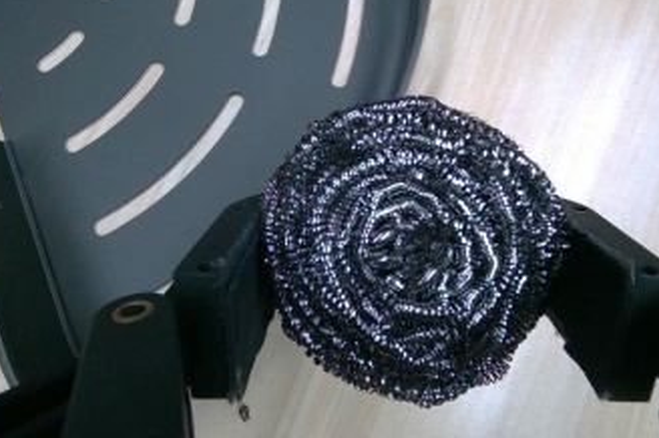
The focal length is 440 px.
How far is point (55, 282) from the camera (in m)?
0.187
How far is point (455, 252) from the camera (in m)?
0.078
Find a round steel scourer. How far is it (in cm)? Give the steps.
Location: (414, 211)
Opposite edges: (280, 168), (531, 324)
Size in the image = sqrt((531 - 280)^2 + (324 - 168)^2) = 296 px
Real size ≈ 5.5 cm
Depth = focal length * real size / size in the image = 440 * 5.5 / 296 = 8.2 cm
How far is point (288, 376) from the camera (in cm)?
18.6
